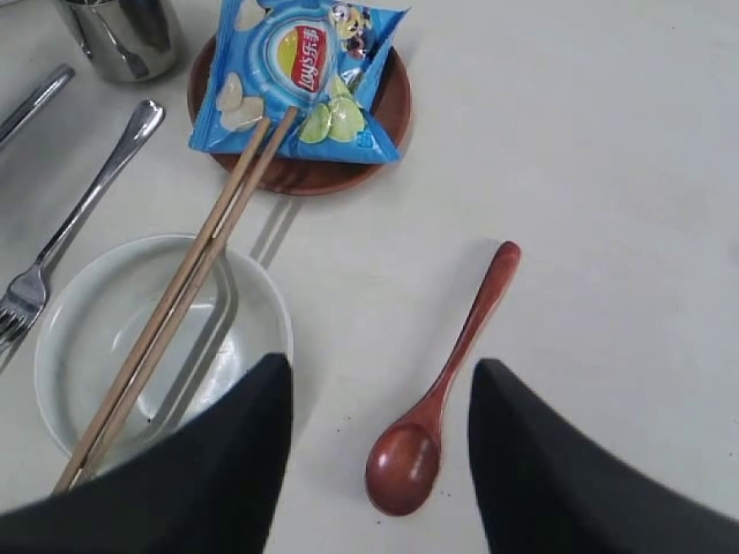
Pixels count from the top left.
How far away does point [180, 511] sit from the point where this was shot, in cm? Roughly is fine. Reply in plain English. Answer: The depth of point [180, 511] is 6 centimeters.
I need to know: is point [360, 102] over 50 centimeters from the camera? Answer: no
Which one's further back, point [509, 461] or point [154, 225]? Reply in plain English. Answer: Out of point [509, 461] and point [154, 225], the one further from the camera is point [154, 225].
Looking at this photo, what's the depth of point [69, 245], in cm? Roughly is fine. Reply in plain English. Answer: The camera is separated from point [69, 245] by 36 centimeters.
